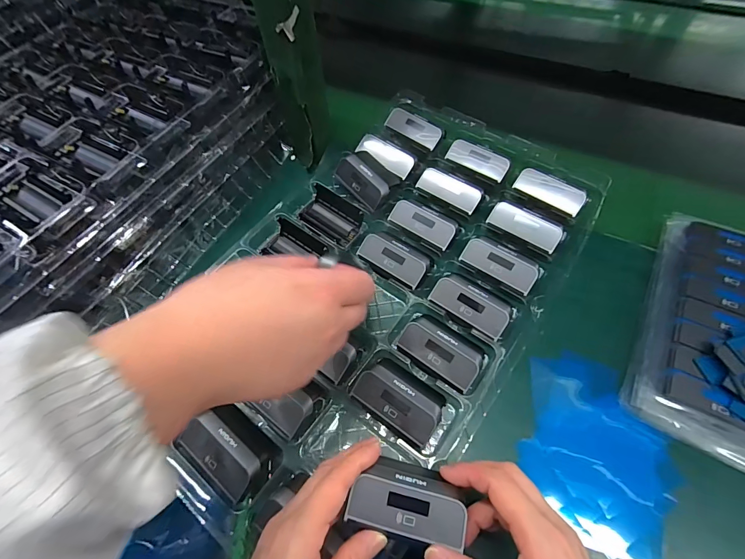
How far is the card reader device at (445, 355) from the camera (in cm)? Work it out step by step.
Endpoints: (405, 327), (477, 377)
Real span ~ 7.9 cm
Span in the image = sqrt((477 - 405)**2 + (377 - 327)**2) = 88 px
Focal length ~ 360 px
Distance from the camera = focal length * real span / span in the image = 360 * 7.9 / 88 = 32.3 cm
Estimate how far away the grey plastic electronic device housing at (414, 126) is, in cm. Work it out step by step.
Endpoints: (389, 114), (439, 141)
Real span ~ 7.2 cm
Span in the image = sqrt((439 - 389)**2 + (141 - 114)**2) = 57 px
Distance from the camera = focal length * real span / span in the image = 360 * 7.2 / 57 = 45.5 cm
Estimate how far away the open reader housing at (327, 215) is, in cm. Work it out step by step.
Endpoints: (310, 202), (358, 233)
Real span ~ 6.4 cm
Span in the image = sqrt((358 - 310)**2 + (233 - 202)**2) = 57 px
Distance from the camera = focal length * real span / span in the image = 360 * 6.4 / 57 = 40.4 cm
